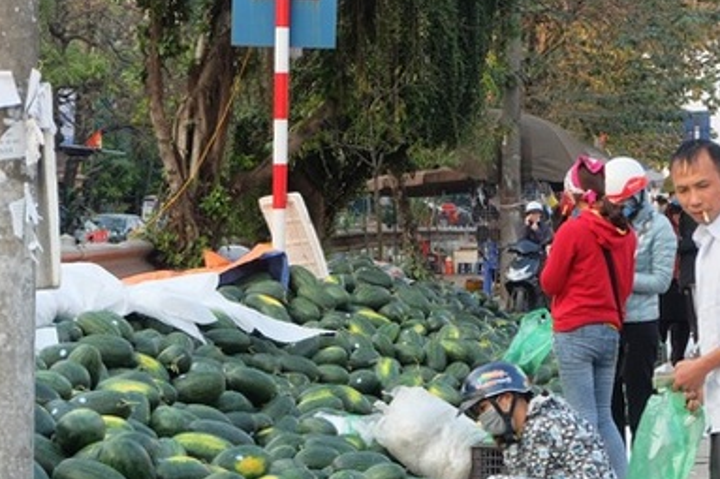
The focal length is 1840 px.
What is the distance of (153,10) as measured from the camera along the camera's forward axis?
783 inches

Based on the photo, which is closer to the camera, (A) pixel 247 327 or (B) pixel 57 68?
(A) pixel 247 327

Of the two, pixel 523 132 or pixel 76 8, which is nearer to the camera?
pixel 523 132

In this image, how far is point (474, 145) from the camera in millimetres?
23218

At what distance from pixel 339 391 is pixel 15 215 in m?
4.92

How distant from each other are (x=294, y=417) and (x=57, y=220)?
354 centimetres

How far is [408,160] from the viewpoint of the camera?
22.9 m

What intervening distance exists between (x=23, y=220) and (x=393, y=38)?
46.7ft

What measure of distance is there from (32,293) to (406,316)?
8.38 meters

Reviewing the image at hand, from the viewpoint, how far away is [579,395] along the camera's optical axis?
9748 millimetres

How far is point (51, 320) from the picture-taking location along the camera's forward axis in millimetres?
10628

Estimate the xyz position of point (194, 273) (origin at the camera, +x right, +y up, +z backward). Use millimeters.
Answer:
(-1202, -247, -13431)

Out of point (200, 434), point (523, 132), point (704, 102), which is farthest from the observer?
point (704, 102)

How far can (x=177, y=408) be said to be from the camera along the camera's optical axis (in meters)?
9.02

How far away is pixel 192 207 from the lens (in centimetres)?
2002

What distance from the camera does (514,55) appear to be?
91.0 ft

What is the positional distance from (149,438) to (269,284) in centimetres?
560

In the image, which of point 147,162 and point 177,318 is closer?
point 177,318

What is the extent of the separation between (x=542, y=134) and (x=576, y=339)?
19.9 metres

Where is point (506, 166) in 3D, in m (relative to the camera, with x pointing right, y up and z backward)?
(2.17, 1.08, -27.19)

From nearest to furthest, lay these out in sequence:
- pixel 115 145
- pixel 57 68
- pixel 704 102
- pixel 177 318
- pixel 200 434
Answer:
pixel 200 434 < pixel 177 318 < pixel 57 68 < pixel 704 102 < pixel 115 145

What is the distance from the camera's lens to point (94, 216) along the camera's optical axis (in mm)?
46674

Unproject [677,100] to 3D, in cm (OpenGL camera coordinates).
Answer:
(715, 313, -4131)
